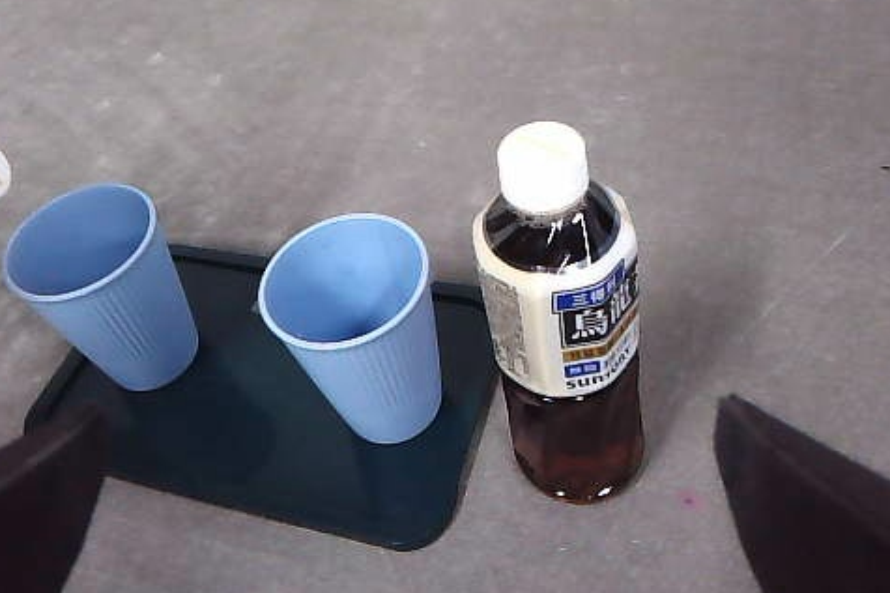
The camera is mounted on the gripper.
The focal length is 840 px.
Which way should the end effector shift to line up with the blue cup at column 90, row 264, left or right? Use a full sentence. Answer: With the gripper as reference, the blue cup at column 90, row 264 sits to the left.
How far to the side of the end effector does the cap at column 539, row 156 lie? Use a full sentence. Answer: The off-center distance of the cap at column 539, row 156 from the gripper centerline is 0.044 meters right.
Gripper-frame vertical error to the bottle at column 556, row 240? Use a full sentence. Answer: In the gripper frame, the vertical correction needed to align with the bottle at column 556, row 240 is 0.041 meters down.
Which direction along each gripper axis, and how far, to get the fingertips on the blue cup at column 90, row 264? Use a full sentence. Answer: The TCP reaches the blue cup at column 90, row 264 after a tool-frame translation of 0.188 meters left, 0.129 meters down and 0.348 meters forward.
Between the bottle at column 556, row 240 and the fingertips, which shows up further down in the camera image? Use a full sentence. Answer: The fingertips are further down in the camera image.
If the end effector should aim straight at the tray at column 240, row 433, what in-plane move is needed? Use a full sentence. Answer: Centering the claw on the tray means moving it 0.096 meters left and 0.209 meters down.
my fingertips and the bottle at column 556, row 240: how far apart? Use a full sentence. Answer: The straight-line distance between the gripper tips and the bottle at column 556, row 240 is 0.183 meters.
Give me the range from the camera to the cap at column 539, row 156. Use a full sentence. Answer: The camera is separated from the cap at column 539, row 156 by 0.290 meters.
